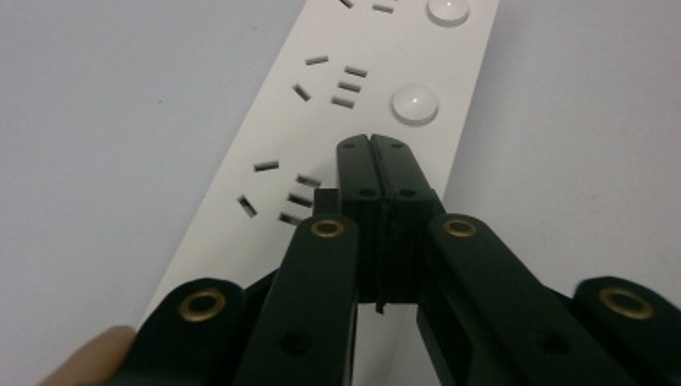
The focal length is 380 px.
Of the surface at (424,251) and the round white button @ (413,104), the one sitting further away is the round white button @ (413,104).
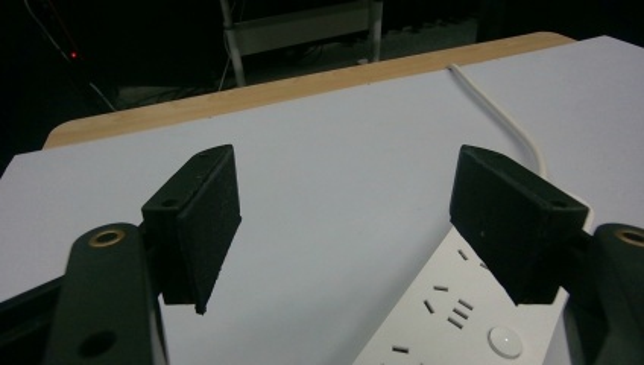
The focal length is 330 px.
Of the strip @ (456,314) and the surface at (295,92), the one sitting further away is the surface at (295,92).
